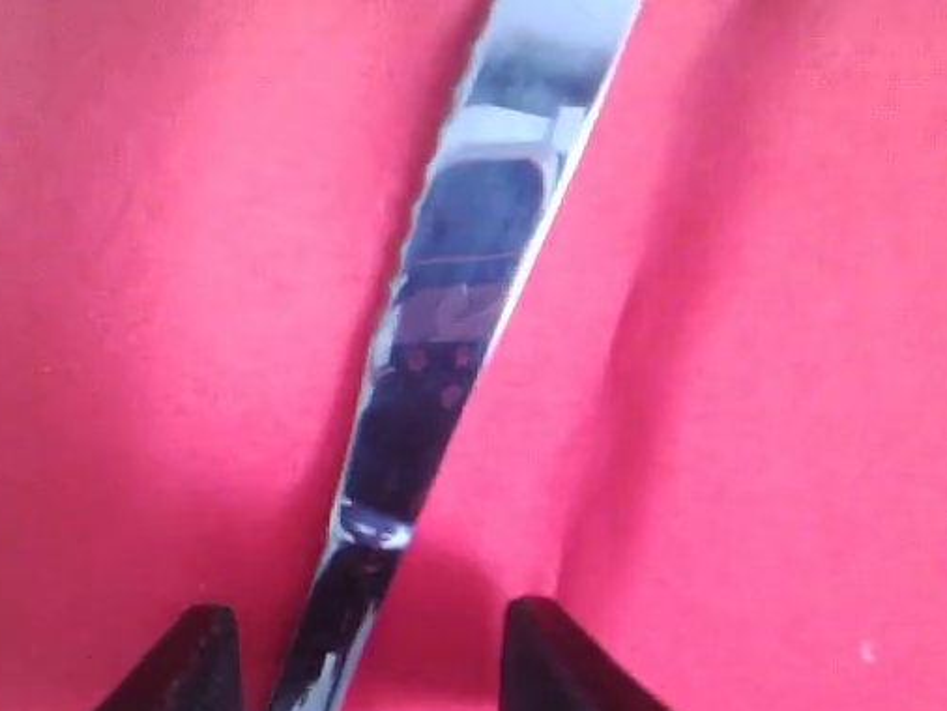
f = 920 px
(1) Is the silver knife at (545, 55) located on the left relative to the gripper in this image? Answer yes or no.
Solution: no
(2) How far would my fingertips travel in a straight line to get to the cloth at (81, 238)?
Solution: 0.066 meters
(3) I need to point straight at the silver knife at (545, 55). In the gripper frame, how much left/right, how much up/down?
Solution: 0.019 meters to the right, 0.075 meters up
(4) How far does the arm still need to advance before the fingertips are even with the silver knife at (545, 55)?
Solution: 0.010 meters
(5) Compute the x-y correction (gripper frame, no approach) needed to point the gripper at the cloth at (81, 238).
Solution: 0.036 meters to the left, 0.054 meters up
